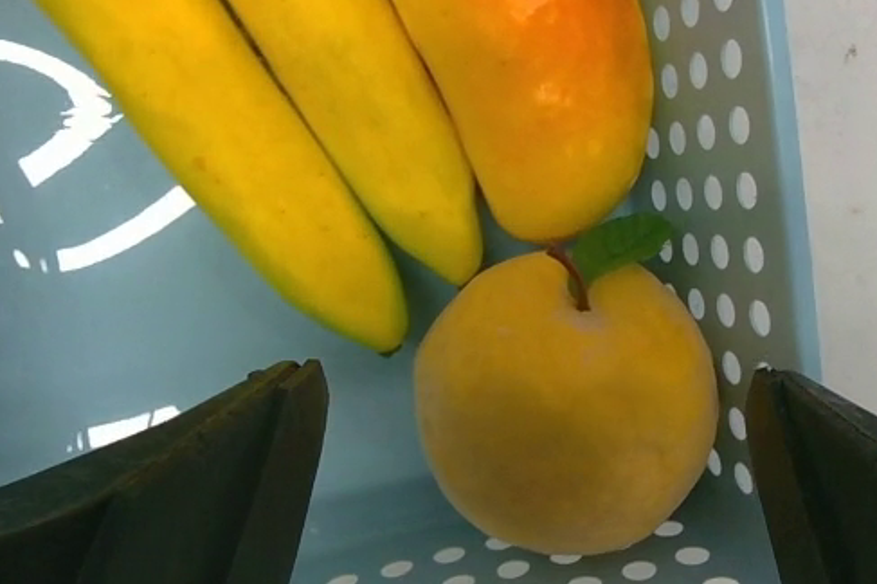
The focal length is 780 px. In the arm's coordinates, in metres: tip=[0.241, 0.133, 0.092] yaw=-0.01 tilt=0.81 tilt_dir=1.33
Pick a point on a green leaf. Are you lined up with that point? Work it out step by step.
Green leaf: pixel (620, 244)
Where the gripper would land if lowered vertically: (509, 357)
Offset right in the image ≈ 0.033 m
Offset up in the image ≈ 0.024 m
Image right, in the arm's axes = (cos(yaw), sin(yaw)) = (cos(-0.01), sin(-0.01)) = (1.000, -0.010)
Image up, in the arm's axes = (-sin(yaw), cos(yaw)) = (0.010, 1.000)
Move = offset right · image right + offset up · image up = 0.033 · (1.000, -0.010) + 0.024 · (0.010, 1.000) = (0.033, 0.024) m
New position = tip + move = (0.241, 0.133) + (0.033, 0.024) = (0.274, 0.157) m
Length of the move = √(0.033² + 0.024²) = 0.041 m
Lined up (within 0.02 m)? 0.041 ≥ 0.02, so no
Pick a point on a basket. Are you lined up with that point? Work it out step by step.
Basket: pixel (31, 307)
Where the gripper would land if lowered vertically: (509, 357)
Offset right in the image ≈ -0.116 m
Offset up in the image ≈ 0.007 m
Image right, in the arm's axes = (cos(yaw), sin(yaw)) = (cos(-0.01), sin(-0.01)) = (1.000, -0.010)
Image up, in the arm's axes = (-sin(yaw), cos(yaw)) = (0.010, 1.000)
Move = offset right · image right + offset up · image up = -0.116 · (1.000, -0.010) + 0.007 · (0.010, 1.000) = (-0.116, 0.008) m
New position = tip + move = (0.241, 0.133) + (-0.116, 0.008) = (0.125, 0.141) m
Length of the move = √((-0.116)² + 0.008²) = 0.116 m
Lined up (within 0.02 m)? 0.116 ≥ 0.02, so no
